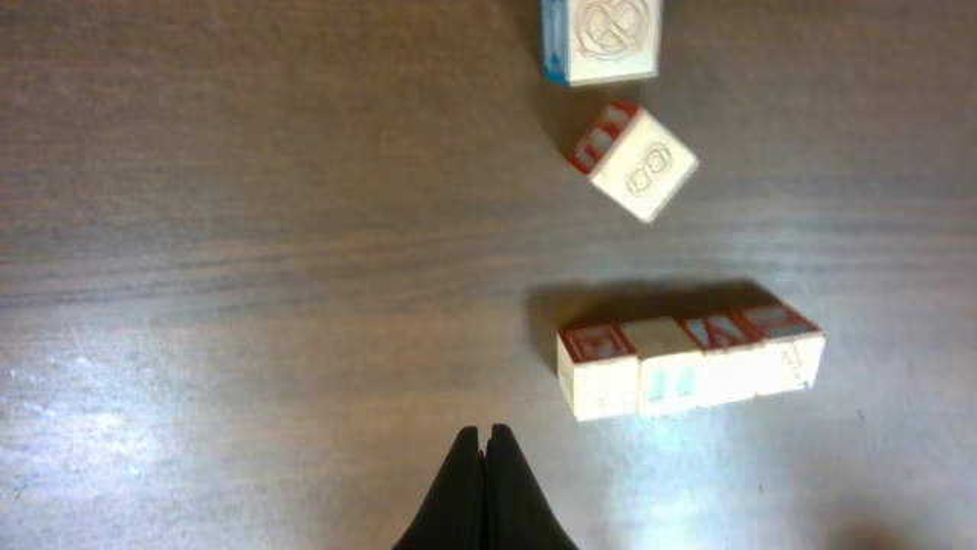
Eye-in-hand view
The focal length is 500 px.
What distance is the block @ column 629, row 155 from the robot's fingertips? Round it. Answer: 5 inches, roughly.
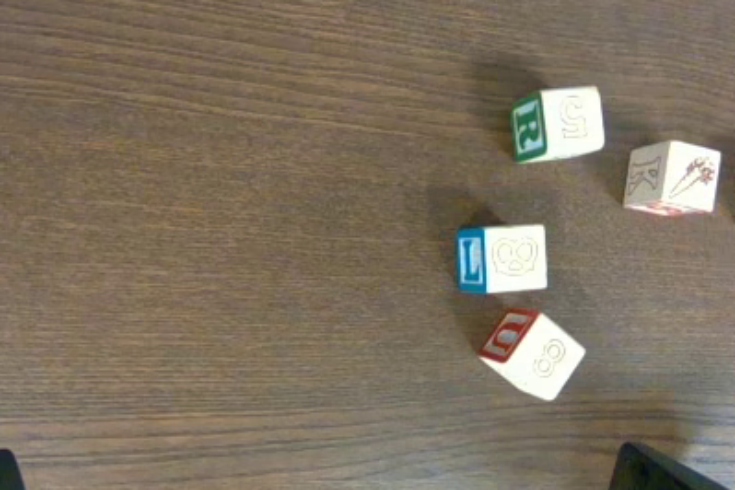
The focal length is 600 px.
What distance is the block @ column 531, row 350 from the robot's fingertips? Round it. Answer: 8 inches, roughly.
